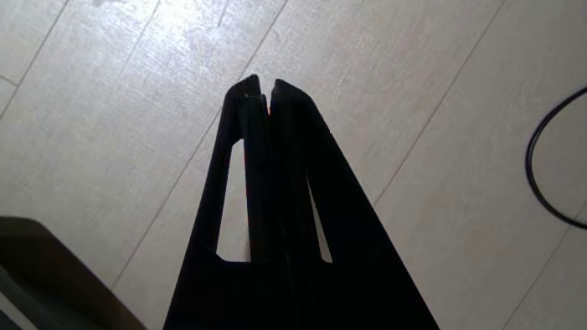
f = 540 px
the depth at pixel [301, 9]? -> 57.1 cm
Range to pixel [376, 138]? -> 60.5 cm
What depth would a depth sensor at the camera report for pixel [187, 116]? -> 57.5 cm
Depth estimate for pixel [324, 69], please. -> 58.5 cm
